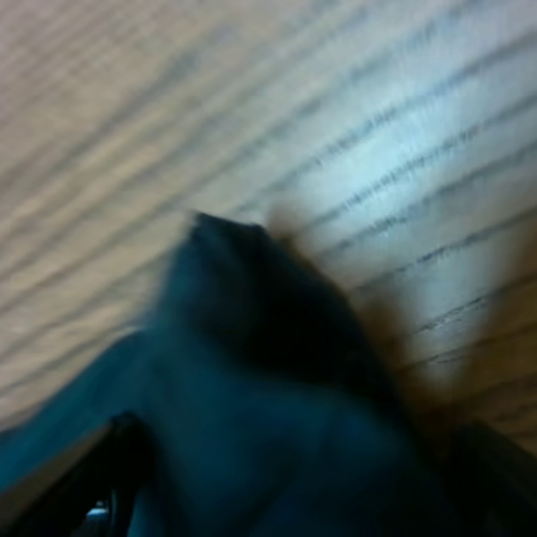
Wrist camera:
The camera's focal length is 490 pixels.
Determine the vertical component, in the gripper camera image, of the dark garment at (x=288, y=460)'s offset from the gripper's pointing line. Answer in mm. down by 3 millimetres
